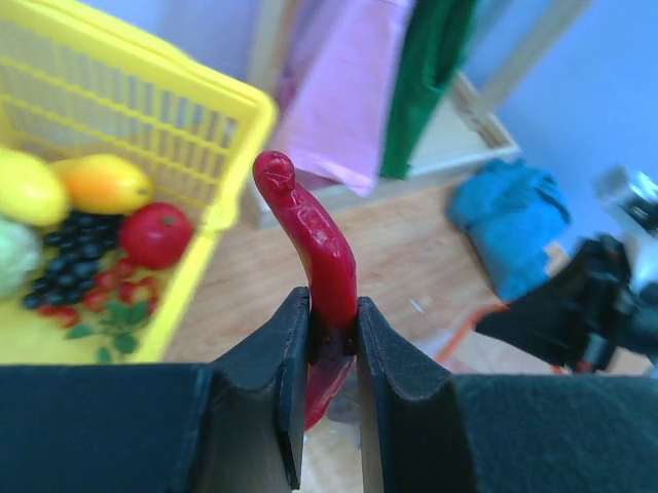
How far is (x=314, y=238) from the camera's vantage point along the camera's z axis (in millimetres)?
114

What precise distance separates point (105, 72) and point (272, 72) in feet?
0.563

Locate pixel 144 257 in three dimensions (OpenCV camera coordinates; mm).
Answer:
(-216, 8, 452)

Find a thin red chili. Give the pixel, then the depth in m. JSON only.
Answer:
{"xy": [314, 238], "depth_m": 0.114}

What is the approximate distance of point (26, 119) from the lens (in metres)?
0.442

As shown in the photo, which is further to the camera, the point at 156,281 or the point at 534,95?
the point at 534,95

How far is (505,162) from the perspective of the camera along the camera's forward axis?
0.750 meters

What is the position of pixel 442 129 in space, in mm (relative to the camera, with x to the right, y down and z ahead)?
(222, -249, 830)

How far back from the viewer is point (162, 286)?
48.3 centimetres

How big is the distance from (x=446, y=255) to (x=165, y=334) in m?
0.515

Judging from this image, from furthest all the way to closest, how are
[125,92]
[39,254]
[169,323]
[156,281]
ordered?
[156,281] → [39,254] → [125,92] → [169,323]

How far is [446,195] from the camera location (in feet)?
2.445

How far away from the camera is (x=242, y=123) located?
1.231ft

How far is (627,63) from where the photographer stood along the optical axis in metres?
0.656

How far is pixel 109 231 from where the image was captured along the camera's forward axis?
18.54 inches

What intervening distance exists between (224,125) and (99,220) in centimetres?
20.8

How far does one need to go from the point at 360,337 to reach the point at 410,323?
0.501 metres
